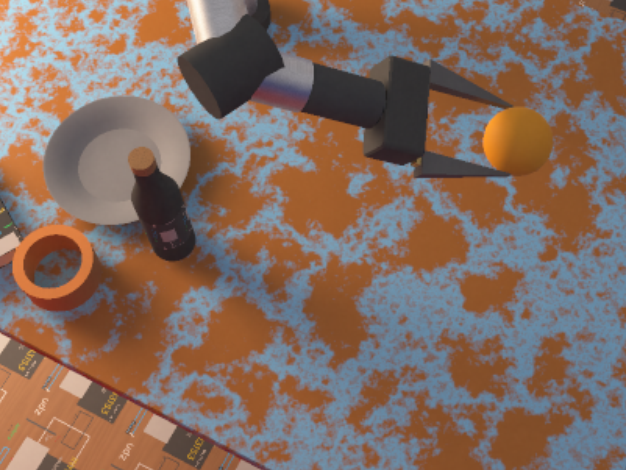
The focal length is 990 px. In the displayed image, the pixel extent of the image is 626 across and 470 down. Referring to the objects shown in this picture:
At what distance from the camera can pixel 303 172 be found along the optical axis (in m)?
1.385

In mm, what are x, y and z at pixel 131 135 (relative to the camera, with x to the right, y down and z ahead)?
(-257, -142, 1415)

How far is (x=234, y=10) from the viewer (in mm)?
880

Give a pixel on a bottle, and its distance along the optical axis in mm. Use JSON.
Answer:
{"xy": [160, 208], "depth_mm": 1202}

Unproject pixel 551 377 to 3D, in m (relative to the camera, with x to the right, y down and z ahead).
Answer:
(0.304, 0.181, 1.250)

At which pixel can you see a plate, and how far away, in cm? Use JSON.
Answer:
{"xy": [100, 156], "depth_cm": 140.2}

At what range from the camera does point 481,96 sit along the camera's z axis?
998mm

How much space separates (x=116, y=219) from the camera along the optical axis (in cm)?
134.3

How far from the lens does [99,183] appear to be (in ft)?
4.542

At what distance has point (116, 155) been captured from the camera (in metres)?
1.402

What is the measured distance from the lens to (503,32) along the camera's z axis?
4.831 feet

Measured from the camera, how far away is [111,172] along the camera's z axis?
54.76 inches

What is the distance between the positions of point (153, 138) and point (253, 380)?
0.385 metres

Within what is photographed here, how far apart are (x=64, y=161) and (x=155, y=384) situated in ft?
1.153
